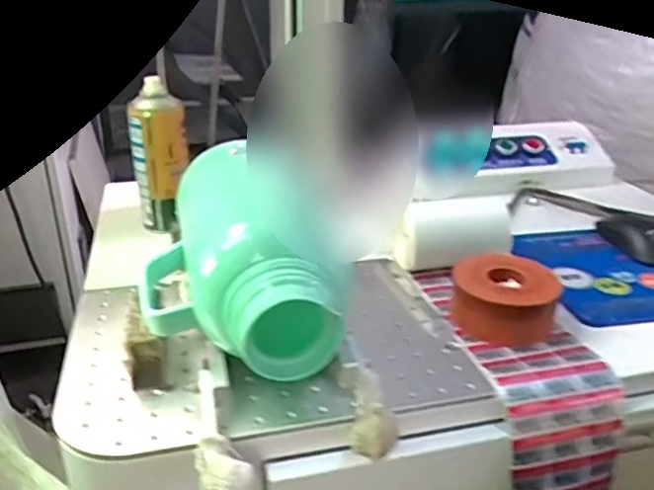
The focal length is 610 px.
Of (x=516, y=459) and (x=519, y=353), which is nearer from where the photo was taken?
(x=516, y=459)

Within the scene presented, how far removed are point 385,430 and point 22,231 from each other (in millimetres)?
1148

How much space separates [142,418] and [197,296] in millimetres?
102

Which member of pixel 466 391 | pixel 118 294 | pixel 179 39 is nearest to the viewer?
pixel 466 391

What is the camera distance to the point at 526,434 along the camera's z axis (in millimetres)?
505

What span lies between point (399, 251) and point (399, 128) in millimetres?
208

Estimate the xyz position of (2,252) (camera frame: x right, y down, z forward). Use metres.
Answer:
(-0.716, 0.016, 1.347)

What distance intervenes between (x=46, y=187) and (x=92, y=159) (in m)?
0.640

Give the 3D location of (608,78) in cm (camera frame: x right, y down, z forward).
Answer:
(74.2, -43.9, 161.3)

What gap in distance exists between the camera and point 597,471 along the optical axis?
525mm

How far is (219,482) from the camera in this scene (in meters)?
0.395

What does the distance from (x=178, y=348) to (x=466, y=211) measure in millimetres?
384

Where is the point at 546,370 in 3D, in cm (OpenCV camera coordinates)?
(19.1, 10.9, 53.0)

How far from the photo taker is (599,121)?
4.832 ft

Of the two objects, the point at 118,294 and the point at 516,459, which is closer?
the point at 516,459

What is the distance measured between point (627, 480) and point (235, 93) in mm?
2191

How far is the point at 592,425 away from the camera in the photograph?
0.518 meters

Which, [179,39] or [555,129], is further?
[179,39]

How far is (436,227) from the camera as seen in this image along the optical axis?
2.499 ft

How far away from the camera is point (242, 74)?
7.571 ft

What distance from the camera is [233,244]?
0.485m

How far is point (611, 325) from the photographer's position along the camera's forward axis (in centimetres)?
60.0

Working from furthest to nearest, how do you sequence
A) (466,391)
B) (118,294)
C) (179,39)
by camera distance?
(179,39), (118,294), (466,391)
